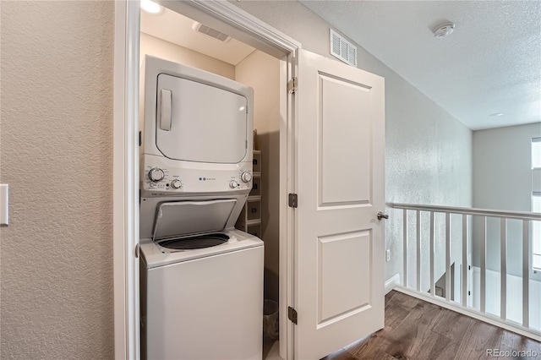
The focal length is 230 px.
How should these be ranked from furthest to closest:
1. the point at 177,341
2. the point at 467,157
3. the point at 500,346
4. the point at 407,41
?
the point at 467,157, the point at 407,41, the point at 500,346, the point at 177,341

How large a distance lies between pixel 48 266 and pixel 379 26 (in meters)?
2.44

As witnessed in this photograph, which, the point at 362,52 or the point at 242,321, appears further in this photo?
the point at 362,52

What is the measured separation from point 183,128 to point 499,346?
257cm

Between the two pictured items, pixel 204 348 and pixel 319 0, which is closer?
pixel 204 348

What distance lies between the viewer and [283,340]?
4.85ft

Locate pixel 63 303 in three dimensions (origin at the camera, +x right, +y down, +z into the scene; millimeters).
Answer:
(-685, 410, 760)

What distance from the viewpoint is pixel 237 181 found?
148cm

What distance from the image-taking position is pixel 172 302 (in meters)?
1.10

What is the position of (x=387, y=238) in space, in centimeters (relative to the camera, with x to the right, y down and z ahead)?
(122, 61, 238)

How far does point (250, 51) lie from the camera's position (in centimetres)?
210

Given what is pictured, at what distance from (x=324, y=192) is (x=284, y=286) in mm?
665

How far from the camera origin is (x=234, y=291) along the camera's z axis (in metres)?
1.29

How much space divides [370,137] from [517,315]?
17.9 ft

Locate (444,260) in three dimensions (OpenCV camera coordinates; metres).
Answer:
(2.74, 1.27, 3.62)

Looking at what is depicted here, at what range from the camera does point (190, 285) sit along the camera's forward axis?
1152 mm

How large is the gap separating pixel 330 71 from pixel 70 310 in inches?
69.5

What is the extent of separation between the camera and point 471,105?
374 centimetres

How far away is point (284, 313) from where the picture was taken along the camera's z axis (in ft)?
4.87

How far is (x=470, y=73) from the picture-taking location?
102 inches

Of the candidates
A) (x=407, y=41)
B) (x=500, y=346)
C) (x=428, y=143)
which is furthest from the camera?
(x=428, y=143)

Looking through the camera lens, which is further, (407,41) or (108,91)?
(407,41)

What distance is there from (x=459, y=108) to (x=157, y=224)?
4.90 m
